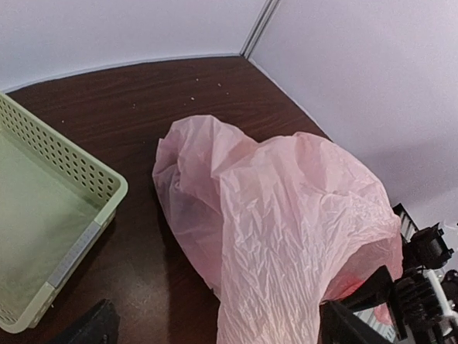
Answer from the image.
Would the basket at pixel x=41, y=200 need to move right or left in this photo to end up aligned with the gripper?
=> right
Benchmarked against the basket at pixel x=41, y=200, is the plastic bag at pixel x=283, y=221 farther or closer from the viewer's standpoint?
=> closer
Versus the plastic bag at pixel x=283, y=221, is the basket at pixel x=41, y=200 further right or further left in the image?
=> left
